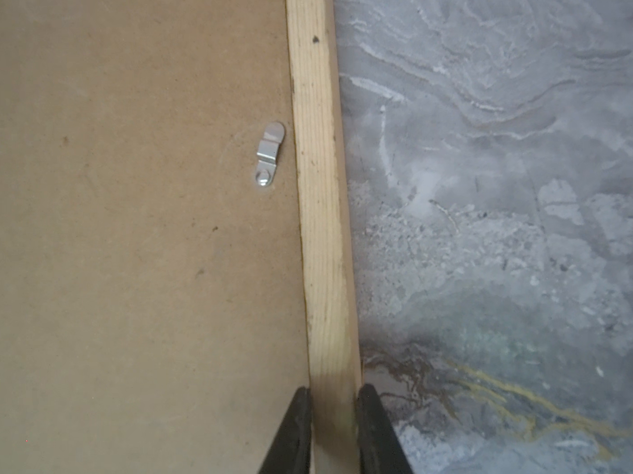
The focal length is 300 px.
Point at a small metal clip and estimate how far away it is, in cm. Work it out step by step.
Location: (275, 132)
Opposite edges: (260, 185), (275, 122)
Apparent size = √((275 − 260)² + (185 − 122)²) = 65 px
Physical size ≈ 2.5 cm
Depth = focal length × physical size / apparent size = 300 × 2.5 / 65 = 11.5 cm
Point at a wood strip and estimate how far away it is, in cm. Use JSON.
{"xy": [323, 195], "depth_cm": 9.5}
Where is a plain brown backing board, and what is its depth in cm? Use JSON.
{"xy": [117, 336], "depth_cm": 12.8}
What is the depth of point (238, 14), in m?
0.130
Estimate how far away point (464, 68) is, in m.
0.113
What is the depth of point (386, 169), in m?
0.116
